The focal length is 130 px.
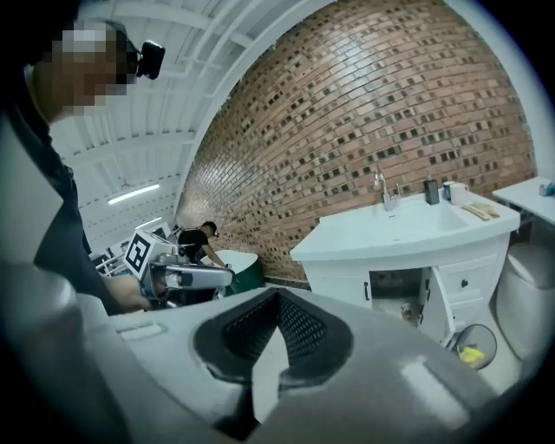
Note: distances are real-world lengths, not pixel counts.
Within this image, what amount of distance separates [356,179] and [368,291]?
2.200 ft

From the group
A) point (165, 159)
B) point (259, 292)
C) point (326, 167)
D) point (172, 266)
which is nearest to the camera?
point (259, 292)

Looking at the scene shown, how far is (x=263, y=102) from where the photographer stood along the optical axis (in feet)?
3.016

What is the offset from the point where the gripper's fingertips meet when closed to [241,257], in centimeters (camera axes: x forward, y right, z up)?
(178.9, -55.2, -47.4)

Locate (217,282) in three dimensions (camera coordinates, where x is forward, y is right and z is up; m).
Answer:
(0.158, -0.083, -0.081)

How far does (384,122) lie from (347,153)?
0.309 metres

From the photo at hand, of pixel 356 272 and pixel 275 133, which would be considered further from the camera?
pixel 275 133

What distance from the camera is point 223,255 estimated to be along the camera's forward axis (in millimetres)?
2209

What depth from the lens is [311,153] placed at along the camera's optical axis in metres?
0.878

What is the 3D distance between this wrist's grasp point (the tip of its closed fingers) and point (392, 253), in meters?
0.491

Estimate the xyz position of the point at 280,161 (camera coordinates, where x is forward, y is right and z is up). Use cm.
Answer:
(106.1, 1.7, 52.0)

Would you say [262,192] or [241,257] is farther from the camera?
[241,257]

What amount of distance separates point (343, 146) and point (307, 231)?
737mm

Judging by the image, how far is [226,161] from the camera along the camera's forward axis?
1487mm

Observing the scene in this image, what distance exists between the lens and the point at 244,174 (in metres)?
1.378

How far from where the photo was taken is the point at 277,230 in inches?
54.48

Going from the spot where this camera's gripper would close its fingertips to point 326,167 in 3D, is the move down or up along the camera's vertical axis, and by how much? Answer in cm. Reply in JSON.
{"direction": "up", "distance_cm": 44.0}

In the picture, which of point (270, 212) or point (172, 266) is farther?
point (270, 212)

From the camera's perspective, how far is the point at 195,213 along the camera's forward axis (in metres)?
2.863

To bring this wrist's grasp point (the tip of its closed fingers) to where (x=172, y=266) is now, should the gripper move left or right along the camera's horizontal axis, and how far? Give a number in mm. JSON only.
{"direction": "left", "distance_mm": 138}

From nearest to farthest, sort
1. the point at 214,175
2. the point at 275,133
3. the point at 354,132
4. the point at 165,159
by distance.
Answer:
the point at 354,132 < the point at 275,133 < the point at 214,175 < the point at 165,159

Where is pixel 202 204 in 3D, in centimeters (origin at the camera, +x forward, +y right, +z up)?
(238.1, -151.7, 35.9)

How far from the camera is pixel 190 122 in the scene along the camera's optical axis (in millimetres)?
1598

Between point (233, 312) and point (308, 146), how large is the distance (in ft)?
3.420

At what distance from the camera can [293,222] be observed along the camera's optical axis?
3.989 feet

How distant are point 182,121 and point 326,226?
8.351ft

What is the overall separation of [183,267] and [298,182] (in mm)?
1010
